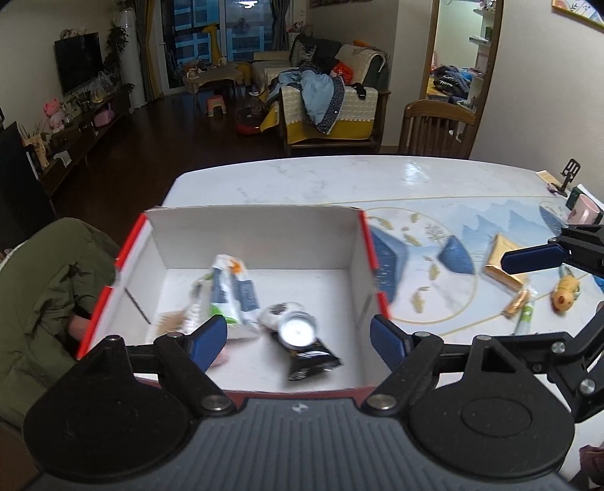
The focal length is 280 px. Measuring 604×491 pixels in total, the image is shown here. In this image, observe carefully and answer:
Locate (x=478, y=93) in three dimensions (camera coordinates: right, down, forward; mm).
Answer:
(2079, -1831, 2410)

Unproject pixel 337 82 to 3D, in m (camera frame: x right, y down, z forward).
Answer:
(0.262, -1.165, 1.693)

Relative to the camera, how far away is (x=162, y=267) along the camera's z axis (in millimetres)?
378

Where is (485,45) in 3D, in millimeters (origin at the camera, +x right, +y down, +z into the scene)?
(1984, -2199, 1896)

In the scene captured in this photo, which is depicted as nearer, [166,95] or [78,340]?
[78,340]

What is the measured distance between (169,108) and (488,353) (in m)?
4.229

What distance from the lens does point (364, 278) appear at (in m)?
0.308

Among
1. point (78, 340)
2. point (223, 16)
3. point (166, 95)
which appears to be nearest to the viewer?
point (78, 340)

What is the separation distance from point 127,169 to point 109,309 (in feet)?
7.959

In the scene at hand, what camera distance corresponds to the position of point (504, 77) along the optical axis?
2.749 ft

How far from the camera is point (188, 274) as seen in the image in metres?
0.390

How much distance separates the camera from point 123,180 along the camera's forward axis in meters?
1.972

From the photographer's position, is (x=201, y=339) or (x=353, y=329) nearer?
(x=201, y=339)

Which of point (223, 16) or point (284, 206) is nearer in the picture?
point (284, 206)

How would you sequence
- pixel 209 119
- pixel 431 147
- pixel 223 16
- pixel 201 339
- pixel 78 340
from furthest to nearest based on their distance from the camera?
pixel 223 16
pixel 209 119
pixel 431 147
pixel 78 340
pixel 201 339

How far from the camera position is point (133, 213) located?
5.477 feet

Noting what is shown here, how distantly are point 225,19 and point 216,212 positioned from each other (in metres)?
4.836

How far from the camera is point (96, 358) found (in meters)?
0.068

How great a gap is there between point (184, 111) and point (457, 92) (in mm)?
3521

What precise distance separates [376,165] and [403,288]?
35.9 cm

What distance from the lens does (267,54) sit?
3667mm

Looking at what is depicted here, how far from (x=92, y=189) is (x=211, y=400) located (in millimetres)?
2602

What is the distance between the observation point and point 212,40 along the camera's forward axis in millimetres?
3377
